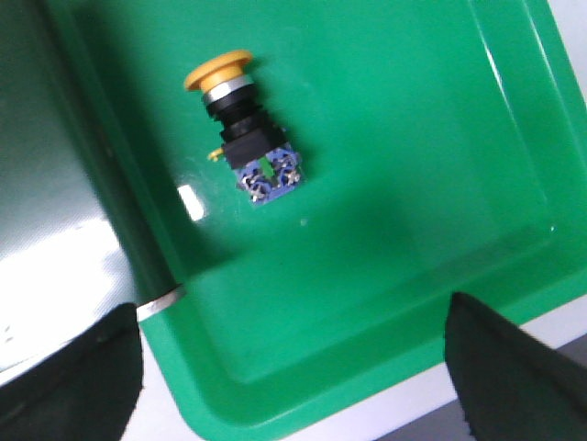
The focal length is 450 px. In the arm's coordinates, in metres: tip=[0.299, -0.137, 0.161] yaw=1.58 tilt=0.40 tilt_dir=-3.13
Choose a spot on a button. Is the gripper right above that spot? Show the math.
Button: at (243, 129)
Spot straight below the gripper: (297, 274)
Error right in the picture ≈ -0.025 m
Error up in the picture ≈ 0.079 m
Picture right, in the arm's axes = (cos(yaw), sin(yaw)) = (cos(1.58), sin(1.58)) = (-0.009, 1.000)
Picture up, in the arm's axes = (-sin(yaw), cos(yaw)) = (-1.000, -0.009)
Move = error right * picture right + error up * picture up = -0.025 * (-0.009, 1.000) + 0.079 * (-1.000, -0.009) = (-0.079, -0.026) m
New position = tip + move = (0.299, -0.137) + (-0.079, -0.026) = (0.220, -0.163) m
Length of the move = sqrt((-0.079)^2 + (-0.026)^2) = 0.083 m
Lined up (within 0.02 m)? 0.083 >= 0.02, so no
